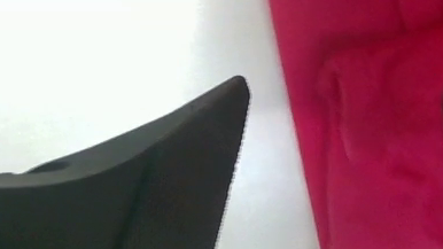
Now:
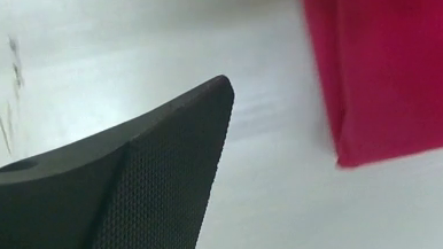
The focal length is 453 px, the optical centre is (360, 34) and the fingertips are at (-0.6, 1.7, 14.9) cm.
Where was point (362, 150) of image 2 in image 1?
out of view
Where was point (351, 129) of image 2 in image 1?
[336, 247]
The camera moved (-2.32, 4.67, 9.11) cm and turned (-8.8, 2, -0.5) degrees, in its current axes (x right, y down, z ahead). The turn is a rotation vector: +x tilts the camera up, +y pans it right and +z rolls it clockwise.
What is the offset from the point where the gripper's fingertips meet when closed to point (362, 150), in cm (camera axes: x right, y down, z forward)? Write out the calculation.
Match in image 1: out of view, so can't triangulate
Estimated depth: about 21.8 cm
Right of the camera = (x - centre x) * depth / focal length = (362 - 360) * 21.8 / 453 = 0.1 cm
Down from the camera = (y - centre y) * depth / focal length = (150 - 34) * 21.8 / 453 = 5.6 cm
From the fingertips = (right, down, depth) - fingertips = (0.1, 5.6, 21.8) - (-0.6, 1.7, 14.9) = (0.7, 3.9, 6.9) cm
Between the fingers? no
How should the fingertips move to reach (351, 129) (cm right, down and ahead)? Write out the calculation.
Match in image 1: (336, 247)
Lens distortion: small, but the shift is too small to rely on once the turn is undone
Estimated depth: about 21.0 cm
Right of the camera = (x - centre x) * depth / focal length = (351 - 360) * 21.0 / 453 = -0.4 cm
Down from the camera = (y - centre y) * depth / focal length = (129 - 34) * 21.0 / 453 = 4.4 cm
From the fingertips = (right, down, depth) - fingertips = (-0.4, 4.4, 21.0) - (-0.6, 1.7, 14.9) = (0.2, 2.7, 6.1) cm
Between the fingers? no
